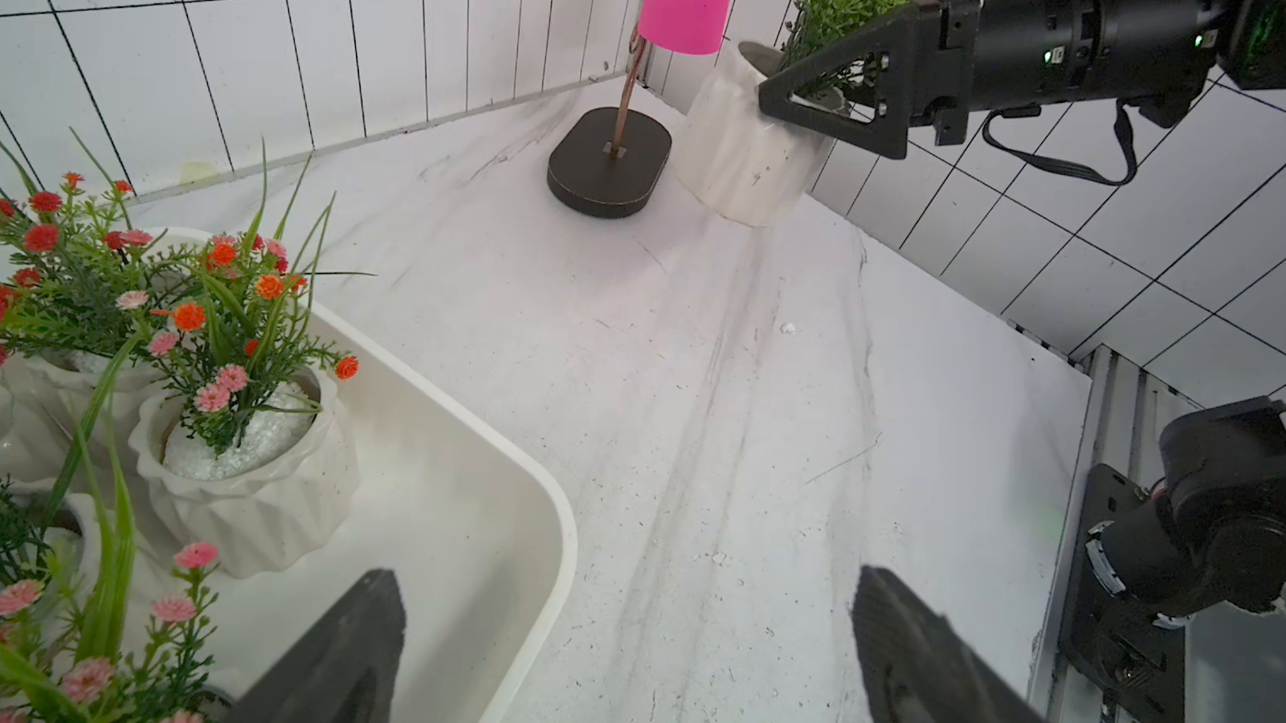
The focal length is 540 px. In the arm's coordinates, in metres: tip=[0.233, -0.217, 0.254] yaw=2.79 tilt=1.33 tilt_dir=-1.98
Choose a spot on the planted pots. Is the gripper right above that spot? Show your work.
Planted pots: pixel (251, 481)
Spot straight below the gripper: below the image
Offset right in the image ≈ -0.136 m
Offset up in the image ≈ 0.092 m
Image right, in the arm's axes = (cos(yaw), sin(yaw)) = (cos(2.79), sin(2.79)) = (-0.939, 0.344)
Image up, in the arm's axes = (-sin(yaw), cos(yaw)) = (-0.344, -0.939)
Move = offset right × image right + offset up × image up = -0.136 × (-0.939, 0.344) + 0.092 × (-0.344, -0.939) = (0.096, -0.133) m
New position = tip + move = (0.233, -0.217) + (0.096, -0.133) = (0.329, -0.350) m
Length of the move = √(0.096² + (-0.133)²) = 0.164 m
Lined up (within 0.02 m)? 0.164 ≥ 0.02, so no
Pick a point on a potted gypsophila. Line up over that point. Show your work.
Potted gypsophila: pixel (736, 161)
Spot straight below the gripper: below the image
Offset right in the image ≈ 0.083 m
Offset up in the image ≈ 0.252 m
Image right, in the arm's axes = (cos(yaw), sin(yaw)) = (cos(2.79), sin(2.79)) = (-0.939, 0.344)
Image up, in the arm's axes = (-sin(yaw), cos(yaw)) = (-0.344, -0.939)
Move = offset right × image right + offset up × image up = 0.083 × (-0.939, 0.344) + 0.252 × (-0.344, -0.939) = (-0.165, -0.208) m
New position = tip + move = (0.233, -0.217) + (-0.165, -0.208) = (0.068, -0.425) m
Length of the move = √((-0.165)² + (-0.208)²) = 0.265 m
Lined up before the move (within 0.02 m)? 0.265 ≥ 0.02, so no
